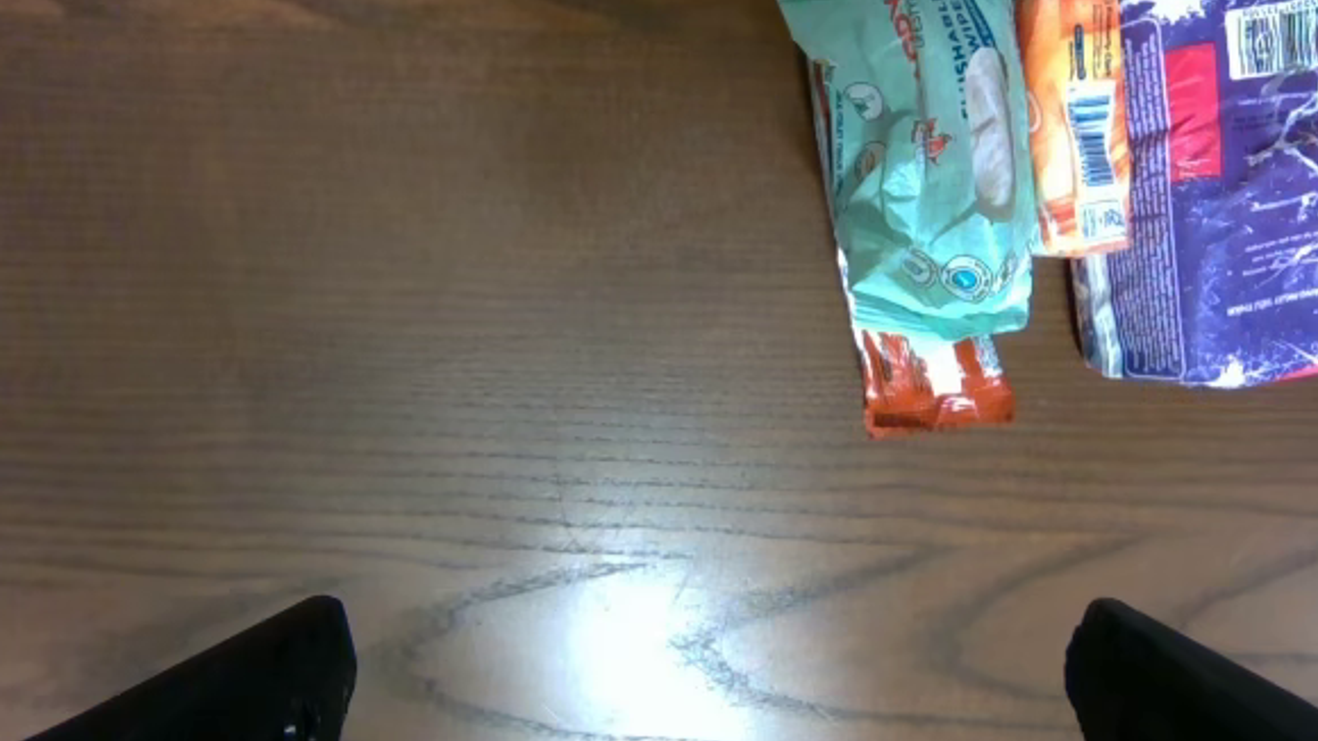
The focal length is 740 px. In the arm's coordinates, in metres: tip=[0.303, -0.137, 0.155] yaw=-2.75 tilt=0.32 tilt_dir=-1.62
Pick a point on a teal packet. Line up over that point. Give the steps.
Teal packet: at (901, 28)
Where the gripper would land: (639, 396)
Error right in the picture ≈ 0.061 m
Error up in the picture ≈ 0.104 m
Picture right, in the arm's axes = (cos(yaw), sin(yaw)) = (cos(-2.75), sin(-2.75)) = (-0.924, -0.382)
Picture up, in the arm's axes = (-sin(yaw), cos(yaw)) = (0.382, -0.924)
Move = error right * picture right + error up * picture up = 0.061 * (-0.924, -0.382) + 0.104 * (0.382, -0.924) = (-0.017, -0.119) m
Target = tip + move = (0.303, -0.137) + (-0.017, -0.119) = (0.286, -0.256) m
Distance to move = sqrt((-0.017)^2 + (-0.119)^2) = 0.120 m
Lined up before moving (within 0.02 m)? 0.120 >= 0.02, so no
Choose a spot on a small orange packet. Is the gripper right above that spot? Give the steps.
Small orange packet: at (1069, 12)
Where the gripper would land: (639, 396)
Error right in the picture ≈ 0.112 m
Error up in the picture ≈ 0.113 m
Picture right, in the arm's axes = (cos(yaw), sin(yaw)) = (cos(-2.75), sin(-2.75)) = (-0.924, -0.382)
Picture up, in the arm's axes = (-sin(yaw), cos(yaw)) = (0.382, -0.924)
Move = error right * picture right + error up * picture up = 0.112 * (-0.924, -0.382) + 0.113 * (0.382, -0.924) = (-0.060, -0.147) m
Target = tip + move = (0.303, -0.137) + (-0.060, -0.147) = (0.243, -0.284) m
Distance to move = sqrt((-0.060)^2 + (-0.147)^2) = 0.159 m
Lined up (within 0.02 m)? 0.159 >= 0.02, so no
